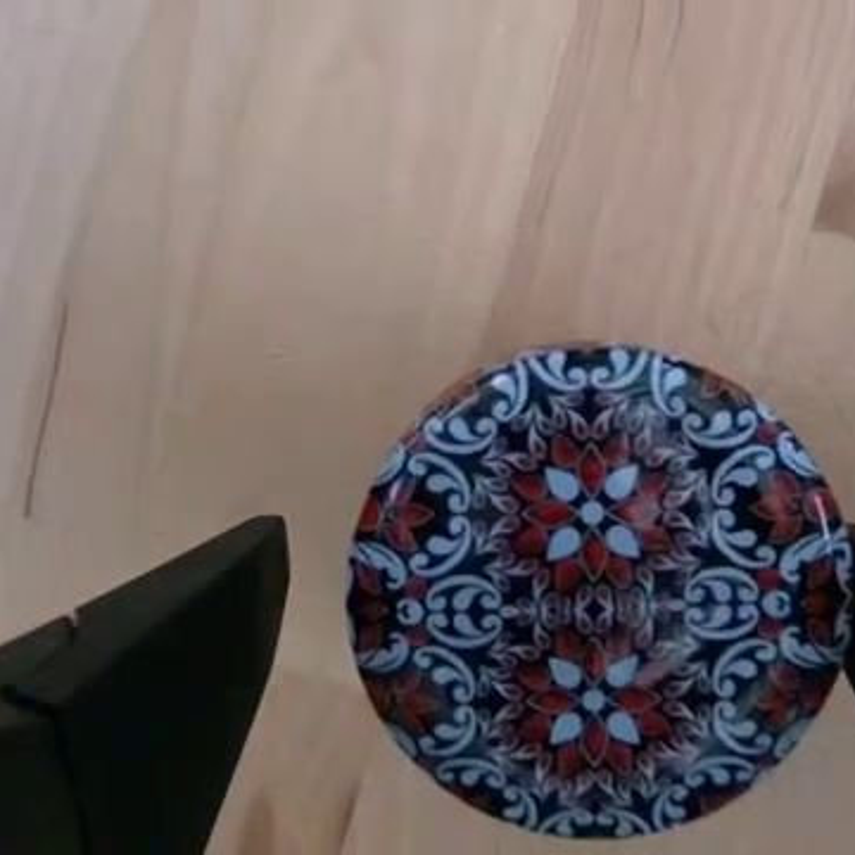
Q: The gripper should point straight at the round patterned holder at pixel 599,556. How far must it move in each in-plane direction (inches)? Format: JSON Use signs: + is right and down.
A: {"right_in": 0.1, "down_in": -0.4}
